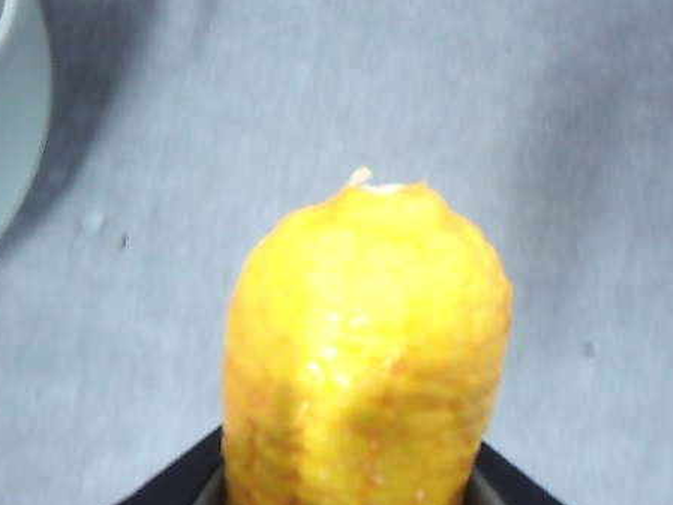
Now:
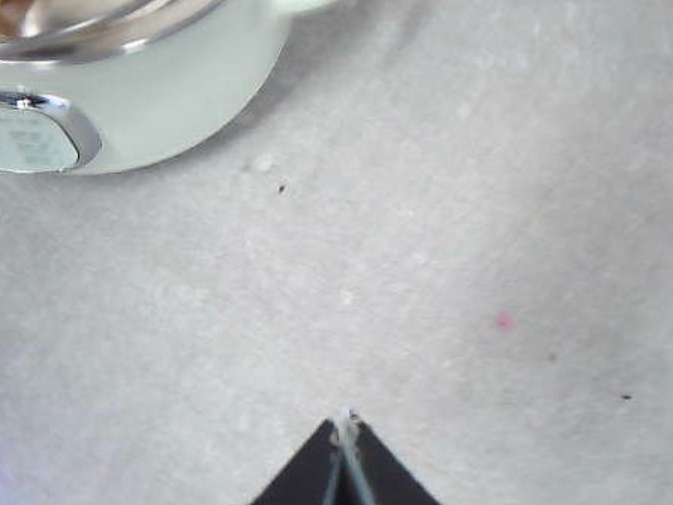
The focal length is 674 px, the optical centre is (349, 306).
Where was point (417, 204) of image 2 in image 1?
[280, 206]
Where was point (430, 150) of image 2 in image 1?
[278, 135]
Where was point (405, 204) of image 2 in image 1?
[266, 210]
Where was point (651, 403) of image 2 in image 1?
[621, 350]
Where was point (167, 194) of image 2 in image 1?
[5, 290]
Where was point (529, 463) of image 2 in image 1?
hidden
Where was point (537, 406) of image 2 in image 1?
hidden
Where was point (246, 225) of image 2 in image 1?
[99, 295]
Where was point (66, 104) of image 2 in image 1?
out of view
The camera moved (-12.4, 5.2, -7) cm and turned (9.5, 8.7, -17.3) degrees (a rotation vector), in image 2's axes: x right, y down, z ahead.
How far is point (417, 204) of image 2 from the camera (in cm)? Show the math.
Same point in image 1: (280, 206)
Lens distortion: small
Corrected for the turn = (280, 206) rotated by (-9.5, -8.7, 17.3) degrees = (194, 284)
Parallax in x = 194 - 417 = -223 px
Pixels from centre = 194 - 349 = -155 px
Depth = (focal length * move right - pixels from centre * move ahead) / parallax = (674 * (-12.4) - (-155) * (-7)) / (-223) = (-8357.6 - 1085) / (-223) = -9442.6 / (-223) = 42.3 cm
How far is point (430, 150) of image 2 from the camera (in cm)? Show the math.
Same point in image 1: (278, 135)
Lens distortion: small
Corrected for the turn = (278, 135) rotated by (-9.5, -8.7, 17.3) degrees = (215, 218)
Parallax in x = 215 - 430 = -215 px
Pixels from centre = 215 - 349 = -134 px
Depth = (focal length * move right - pixels from centre * move ahead) / parallax = (674 * (-12.4) - (-134) * (-7)) / (-215) = (-8357.6 - 938) / (-215) = -9295.6 / (-215) = 43.2 cm
